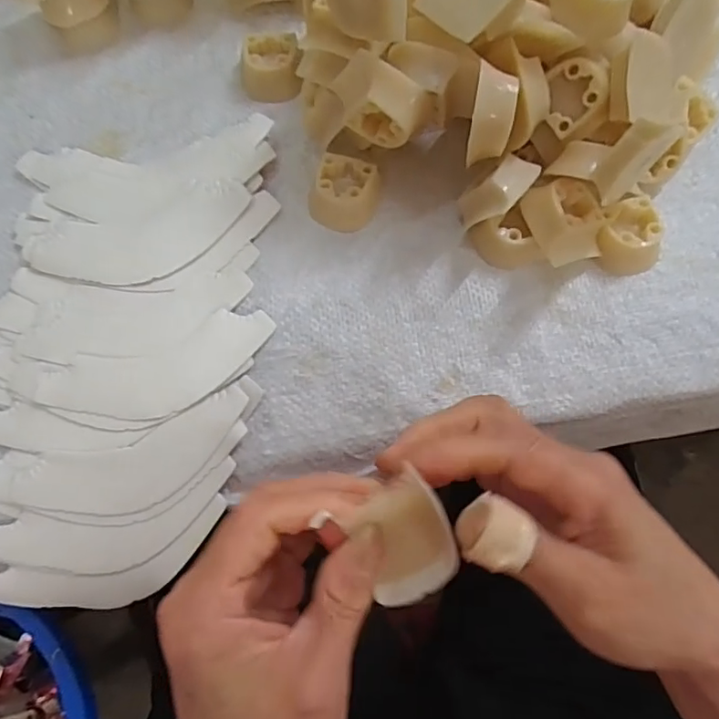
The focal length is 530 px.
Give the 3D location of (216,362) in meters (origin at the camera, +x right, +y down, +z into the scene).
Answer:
(-0.072, 0.002, 0.266)

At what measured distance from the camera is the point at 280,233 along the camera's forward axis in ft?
0.954

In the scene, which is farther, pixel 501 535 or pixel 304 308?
pixel 304 308

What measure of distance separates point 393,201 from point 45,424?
21.5 cm

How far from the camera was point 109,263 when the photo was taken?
281 millimetres

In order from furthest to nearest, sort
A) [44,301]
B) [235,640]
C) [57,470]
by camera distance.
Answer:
[44,301], [57,470], [235,640]

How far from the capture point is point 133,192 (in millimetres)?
293

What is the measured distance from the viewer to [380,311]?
280mm

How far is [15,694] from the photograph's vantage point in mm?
394

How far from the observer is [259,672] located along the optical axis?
16.6 centimetres

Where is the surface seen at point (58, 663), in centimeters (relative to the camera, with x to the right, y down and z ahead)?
(-18.5, 18.7, 32.4)

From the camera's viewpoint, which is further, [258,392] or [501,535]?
[258,392]

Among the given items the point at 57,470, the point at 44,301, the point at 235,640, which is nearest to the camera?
the point at 235,640

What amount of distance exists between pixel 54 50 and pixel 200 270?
0.606 feet

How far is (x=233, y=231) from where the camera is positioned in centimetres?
28.6

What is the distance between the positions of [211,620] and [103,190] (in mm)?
239

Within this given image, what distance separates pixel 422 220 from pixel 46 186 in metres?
0.213

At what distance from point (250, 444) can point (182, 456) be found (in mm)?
32

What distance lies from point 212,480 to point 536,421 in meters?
0.165

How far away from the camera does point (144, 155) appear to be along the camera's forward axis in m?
0.306

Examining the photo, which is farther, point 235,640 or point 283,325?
point 283,325

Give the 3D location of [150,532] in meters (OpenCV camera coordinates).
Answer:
(-0.101, 0.083, 0.253)

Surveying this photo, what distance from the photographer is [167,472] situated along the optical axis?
0.835 feet
